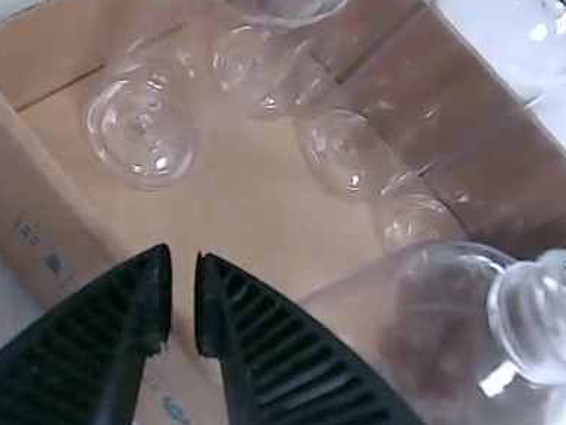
The actual distance between the point at <274, 233> and the point at <393, 188> is close to 5.5 cm.
Of the point at <444, 303> and the point at <393, 188>, the more remote from the camera is the point at <393, 188>.
From the viewpoint of this photo, the point at <366, 116> is 25.8 cm away.
Relative to the camera, the point at <274, 233> sits at a depth of 22.9 cm.
Between the point at <371, 243> and the point at <112, 168>, the object deeper in the scene is the point at <371, 243>.
